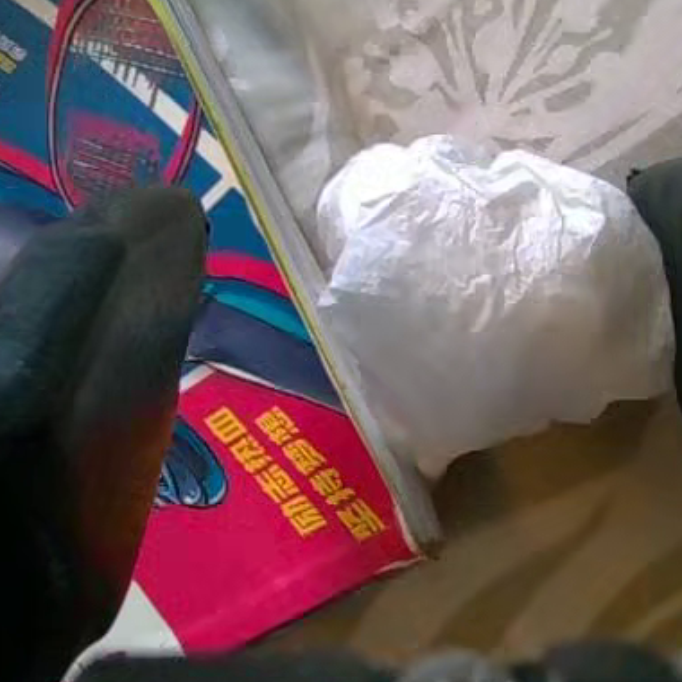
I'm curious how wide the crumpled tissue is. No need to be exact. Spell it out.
four centimetres
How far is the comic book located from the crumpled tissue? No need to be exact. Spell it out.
five centimetres
